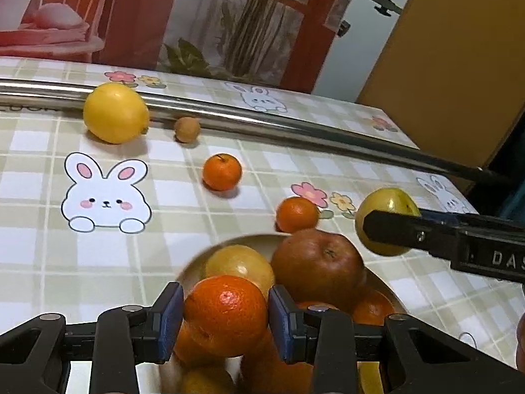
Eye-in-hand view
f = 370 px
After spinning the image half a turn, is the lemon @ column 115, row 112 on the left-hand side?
No.
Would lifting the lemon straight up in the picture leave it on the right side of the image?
No.
